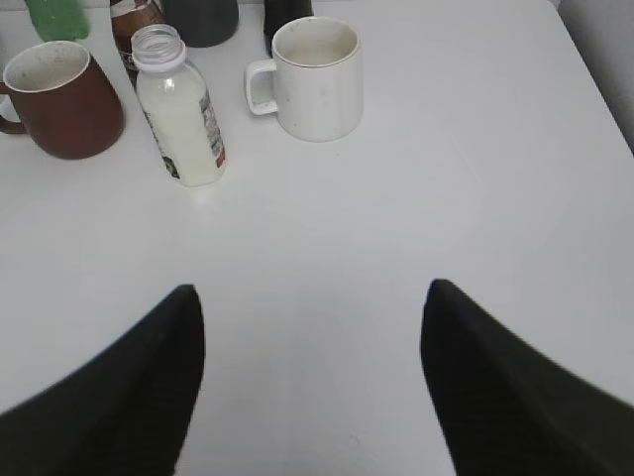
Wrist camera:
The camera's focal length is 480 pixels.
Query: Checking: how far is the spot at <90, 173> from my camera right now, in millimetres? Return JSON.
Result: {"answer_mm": 466}
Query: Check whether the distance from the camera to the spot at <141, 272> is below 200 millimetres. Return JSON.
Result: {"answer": false}
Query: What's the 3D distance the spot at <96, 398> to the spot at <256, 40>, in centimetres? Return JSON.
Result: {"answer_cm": 57.3}
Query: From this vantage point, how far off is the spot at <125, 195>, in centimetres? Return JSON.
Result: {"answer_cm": 44.7}
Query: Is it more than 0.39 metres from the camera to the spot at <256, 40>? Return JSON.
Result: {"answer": true}
